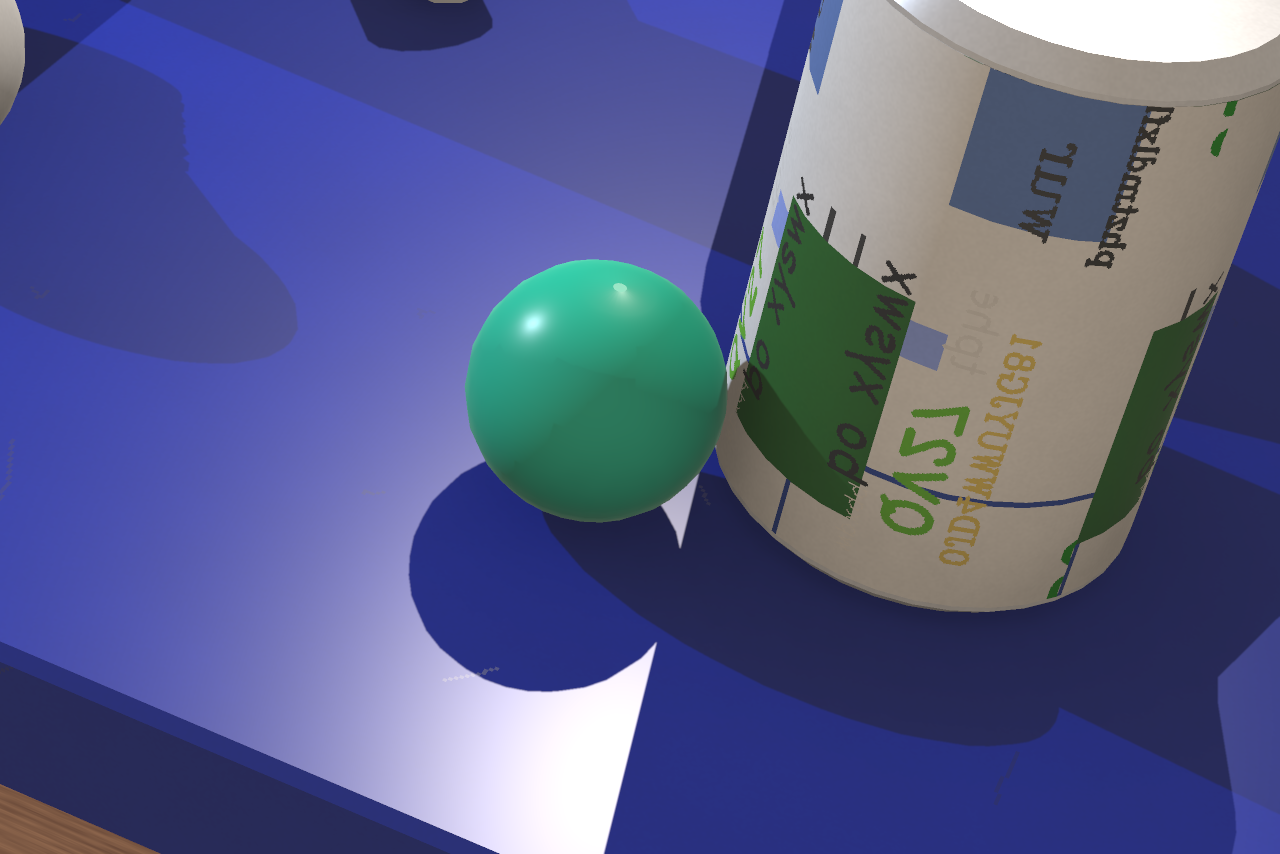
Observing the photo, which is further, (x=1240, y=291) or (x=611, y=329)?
(x=1240, y=291)

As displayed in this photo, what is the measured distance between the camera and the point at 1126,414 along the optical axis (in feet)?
1.643

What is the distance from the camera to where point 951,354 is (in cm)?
48.7

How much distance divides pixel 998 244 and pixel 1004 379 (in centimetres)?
2.5

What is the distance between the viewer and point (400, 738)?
18.88 inches

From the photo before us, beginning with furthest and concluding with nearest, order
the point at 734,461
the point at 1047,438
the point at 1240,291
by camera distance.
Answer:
the point at 1240,291 → the point at 734,461 → the point at 1047,438

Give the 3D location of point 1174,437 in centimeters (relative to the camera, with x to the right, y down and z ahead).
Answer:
(9.6, 0.2, 57.3)

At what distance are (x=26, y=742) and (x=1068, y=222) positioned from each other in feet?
0.581

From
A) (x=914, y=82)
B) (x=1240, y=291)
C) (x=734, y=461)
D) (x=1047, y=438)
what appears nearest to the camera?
(x=914, y=82)

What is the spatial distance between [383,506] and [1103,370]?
11.9 cm

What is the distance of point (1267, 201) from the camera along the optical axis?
0.638 meters

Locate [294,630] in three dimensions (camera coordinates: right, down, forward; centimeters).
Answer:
(-5.4, 3.2, 49.3)

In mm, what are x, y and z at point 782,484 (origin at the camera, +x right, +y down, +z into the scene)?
(23, 9, 519)

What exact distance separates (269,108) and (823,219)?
14.8cm

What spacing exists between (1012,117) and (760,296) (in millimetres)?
70

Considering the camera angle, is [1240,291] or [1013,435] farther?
[1240,291]

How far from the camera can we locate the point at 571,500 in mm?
506

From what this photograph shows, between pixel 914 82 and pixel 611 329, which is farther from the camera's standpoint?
pixel 611 329

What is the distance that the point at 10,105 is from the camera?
1.821 ft

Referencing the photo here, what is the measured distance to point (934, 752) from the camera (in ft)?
1.636

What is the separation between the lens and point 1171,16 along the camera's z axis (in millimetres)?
467

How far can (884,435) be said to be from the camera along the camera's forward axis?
0.500m

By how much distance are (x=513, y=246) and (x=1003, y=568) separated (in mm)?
119
